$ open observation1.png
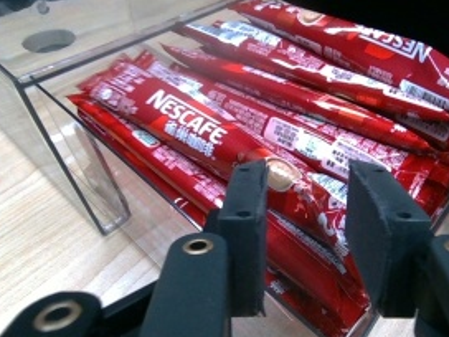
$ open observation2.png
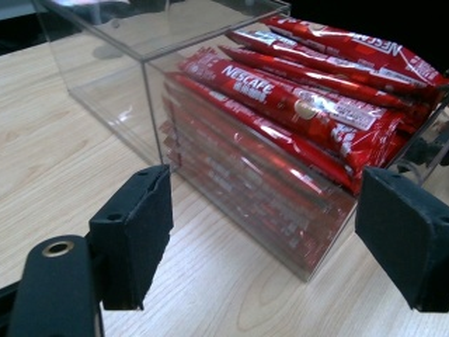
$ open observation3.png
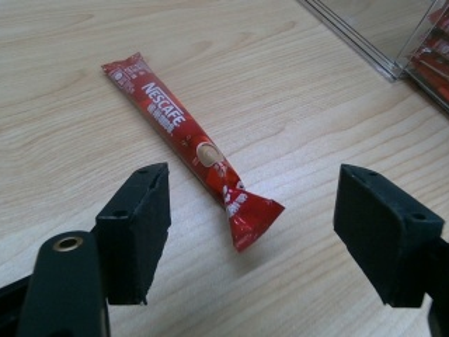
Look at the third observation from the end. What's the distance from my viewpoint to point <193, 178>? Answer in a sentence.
Relative to the camera, point <193, 178> sits at a depth of 0.132 metres.
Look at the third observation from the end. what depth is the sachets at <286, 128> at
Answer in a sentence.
The distance from the camera to the sachets at <286, 128> is 0.149 metres.
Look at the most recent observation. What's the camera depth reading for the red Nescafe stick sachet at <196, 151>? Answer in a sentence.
The estimated depth of the red Nescafe stick sachet at <196, 151> from the camera is 0.155 metres.
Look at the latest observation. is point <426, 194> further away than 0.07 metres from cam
Yes.
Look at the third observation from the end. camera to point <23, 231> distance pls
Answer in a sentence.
The distance from the camera to point <23, 231> comes out to 0.236 metres.
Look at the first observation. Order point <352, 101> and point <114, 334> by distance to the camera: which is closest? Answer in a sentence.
Depth-wise, of point <352, 101> and point <114, 334>, the nearer is point <114, 334>.
